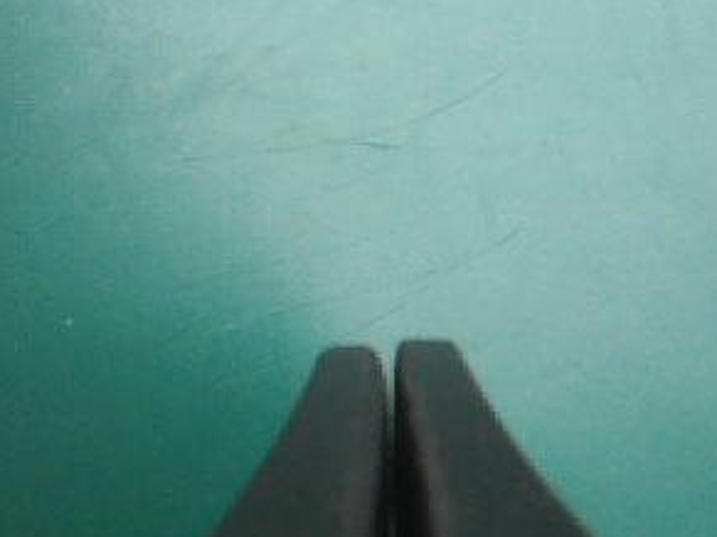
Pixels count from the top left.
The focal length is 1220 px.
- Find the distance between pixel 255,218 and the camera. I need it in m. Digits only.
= 0.183
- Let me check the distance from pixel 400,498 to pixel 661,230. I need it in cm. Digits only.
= 10.1
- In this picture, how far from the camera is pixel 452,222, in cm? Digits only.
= 18.7
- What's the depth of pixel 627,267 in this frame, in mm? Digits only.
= 191
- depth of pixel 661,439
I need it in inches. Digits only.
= 7.6
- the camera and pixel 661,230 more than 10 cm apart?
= Yes.
